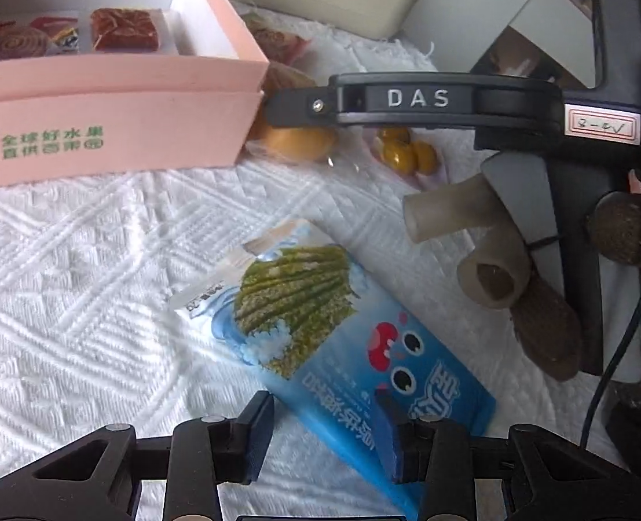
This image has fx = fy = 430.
1. How far off is the surface at (x=6, y=229) from whoever took this picture in inches? Return JSON.
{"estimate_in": 6.0}
2. Say how far the surface at (x=199, y=375) is from the surface at (x=51, y=345). Measure in inches. Return JSON.
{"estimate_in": 2.4}
3. For the log: distance between the surface at (x=316, y=132) and the surface at (x=283, y=244) in inches? Return JSON.
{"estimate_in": 3.3}
